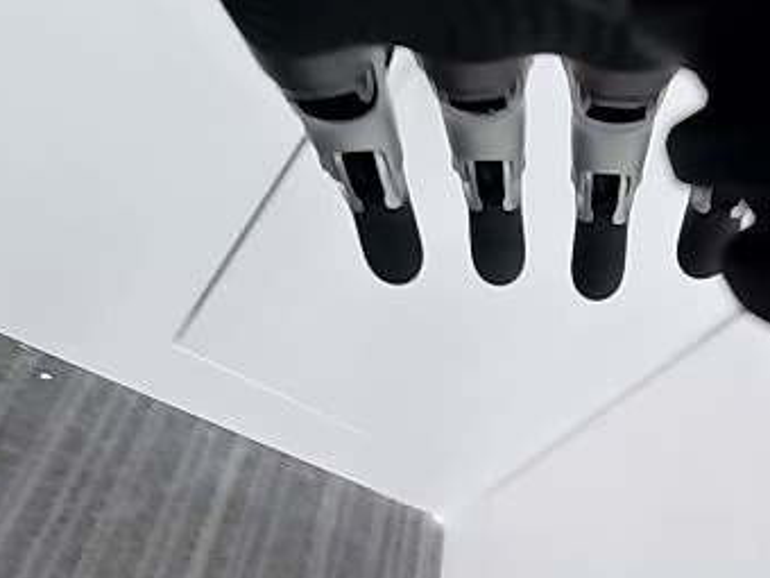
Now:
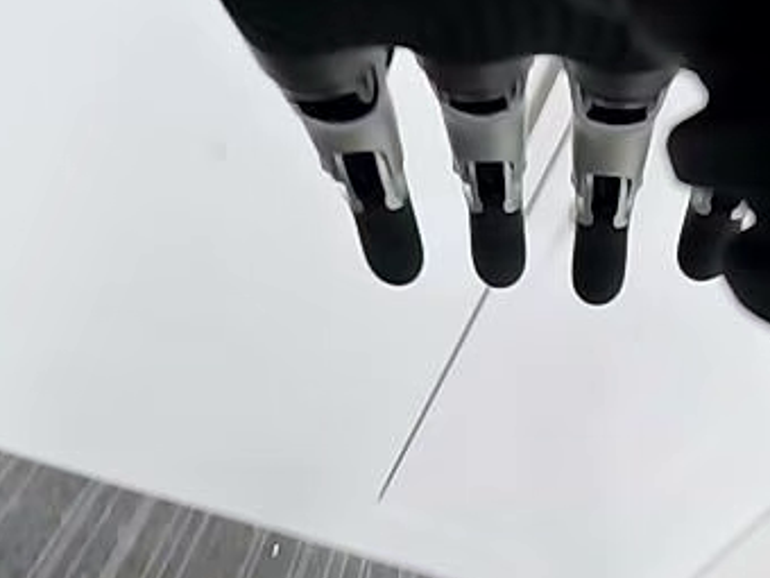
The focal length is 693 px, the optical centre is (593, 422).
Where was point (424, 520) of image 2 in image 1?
[231, 368]
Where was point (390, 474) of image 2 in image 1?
[193, 311]
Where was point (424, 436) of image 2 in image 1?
[236, 273]
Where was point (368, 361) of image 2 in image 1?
[173, 172]
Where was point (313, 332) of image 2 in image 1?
[108, 123]
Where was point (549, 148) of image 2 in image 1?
out of view
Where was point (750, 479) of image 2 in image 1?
[582, 377]
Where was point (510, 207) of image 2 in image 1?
on the gripper
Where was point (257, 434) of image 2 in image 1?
[30, 235]
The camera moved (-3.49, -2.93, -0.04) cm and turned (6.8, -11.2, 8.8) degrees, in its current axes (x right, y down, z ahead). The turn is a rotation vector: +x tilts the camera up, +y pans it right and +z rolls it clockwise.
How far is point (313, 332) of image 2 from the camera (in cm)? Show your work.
Same point in image 1: (108, 123)
Lens distortion: small
Corrected for the turn = (108, 123) rotated by (-6.8, 11.2, -8.8) degrees = (272, 298)
Shift in x = 272 − 313 = -41 px
Pixels from centre = 272 − 593 = -321 px
Depth = (focal length × move right − pixels from centre × move ahead) ÷ shift = (693 × (-3.49) − (-321) × (-0.04)) ÷ (-41) = (-2418.57 − 12.84) ÷ (-41) = -2431.41 ÷ (-41) = 59.3 cm
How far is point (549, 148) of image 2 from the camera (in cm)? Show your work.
Same point in image 1: out of view, so can't triangulate
Depth ≈ 49.4 cm
